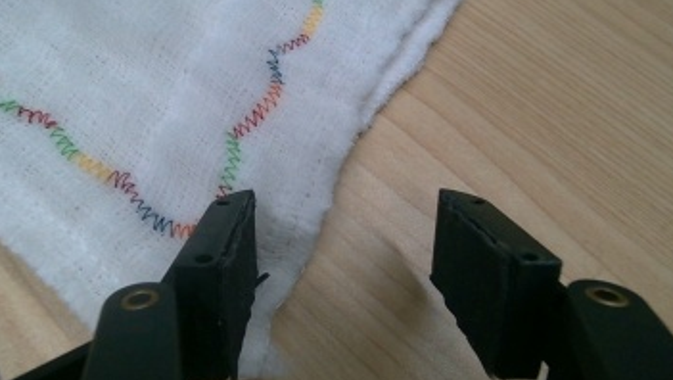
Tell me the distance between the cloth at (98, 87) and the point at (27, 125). roughly 0.9 in
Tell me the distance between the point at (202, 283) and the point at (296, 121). roughly 2.8 in
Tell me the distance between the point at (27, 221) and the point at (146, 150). roughly 1.4 in
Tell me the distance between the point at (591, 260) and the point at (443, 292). roughly 2.4 in
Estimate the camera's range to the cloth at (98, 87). roughly 4.6 in
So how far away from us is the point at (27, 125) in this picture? roughly 4.3 in
